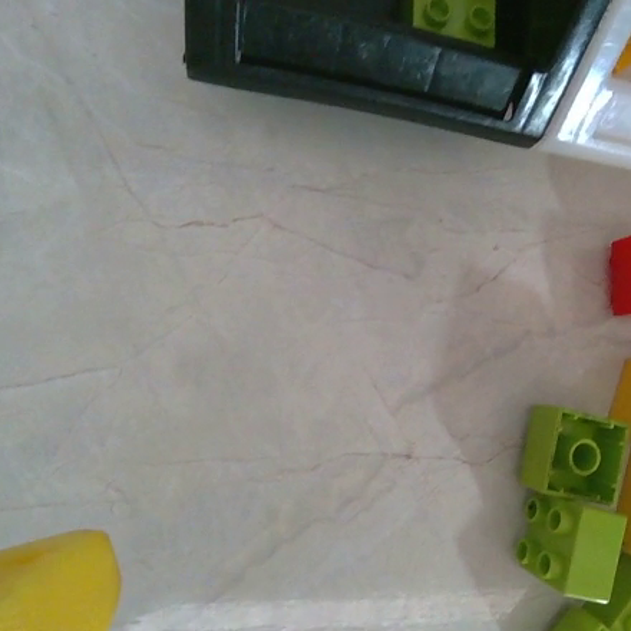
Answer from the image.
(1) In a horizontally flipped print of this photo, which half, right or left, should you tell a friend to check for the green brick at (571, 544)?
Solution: left
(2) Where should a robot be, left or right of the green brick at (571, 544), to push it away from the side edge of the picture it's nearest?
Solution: right
